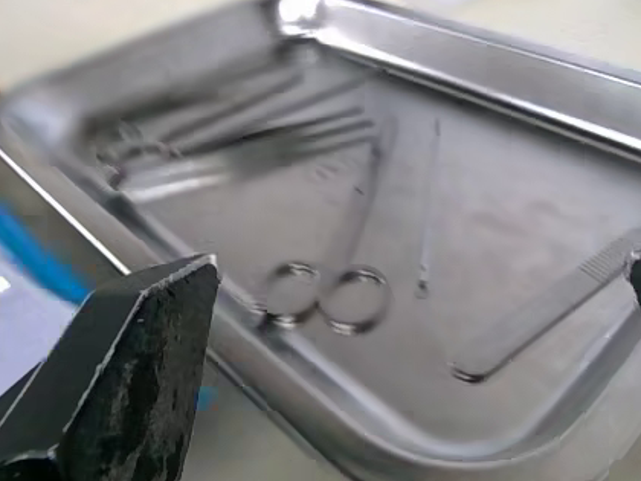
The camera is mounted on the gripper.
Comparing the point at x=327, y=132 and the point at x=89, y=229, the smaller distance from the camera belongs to the point at x=89, y=229.
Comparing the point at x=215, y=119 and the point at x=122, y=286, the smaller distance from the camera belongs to the point at x=122, y=286.
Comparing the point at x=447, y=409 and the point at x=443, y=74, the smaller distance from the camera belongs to the point at x=447, y=409.
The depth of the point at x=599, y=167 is 9in.
